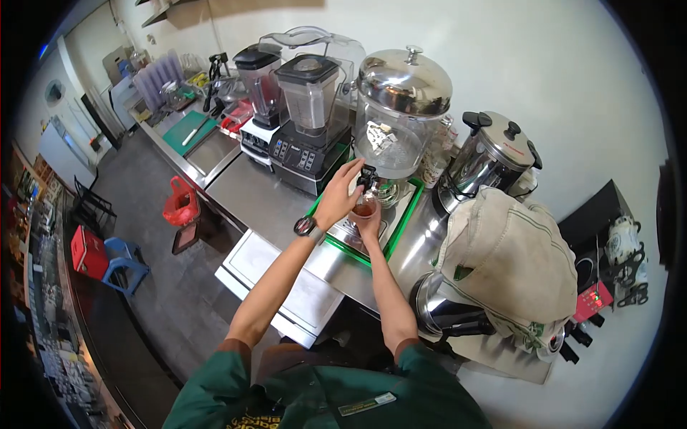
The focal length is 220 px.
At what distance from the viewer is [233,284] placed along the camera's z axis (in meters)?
0.698

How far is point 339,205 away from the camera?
0.432 meters

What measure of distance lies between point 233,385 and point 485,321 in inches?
16.55

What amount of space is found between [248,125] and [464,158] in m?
0.805

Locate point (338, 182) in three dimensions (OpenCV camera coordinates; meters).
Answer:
(-0.001, -0.066, 0.440)

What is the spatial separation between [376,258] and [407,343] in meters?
0.242

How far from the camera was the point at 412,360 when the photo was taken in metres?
0.304

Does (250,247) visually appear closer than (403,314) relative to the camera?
No

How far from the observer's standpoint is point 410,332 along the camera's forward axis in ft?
1.258

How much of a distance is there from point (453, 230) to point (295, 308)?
0.563m

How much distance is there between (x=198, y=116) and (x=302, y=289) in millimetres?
1183

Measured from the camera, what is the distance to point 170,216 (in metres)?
1.109

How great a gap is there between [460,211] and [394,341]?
289 mm

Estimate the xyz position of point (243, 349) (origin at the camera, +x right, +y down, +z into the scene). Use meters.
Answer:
(-0.144, 0.204, 0.264)

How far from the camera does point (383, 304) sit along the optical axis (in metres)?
0.464

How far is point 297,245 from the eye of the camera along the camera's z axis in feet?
1.315

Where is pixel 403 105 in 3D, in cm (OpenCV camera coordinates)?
(13.5, -23.1, 40.9)

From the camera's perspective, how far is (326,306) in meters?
0.680

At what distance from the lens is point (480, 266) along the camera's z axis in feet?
0.881
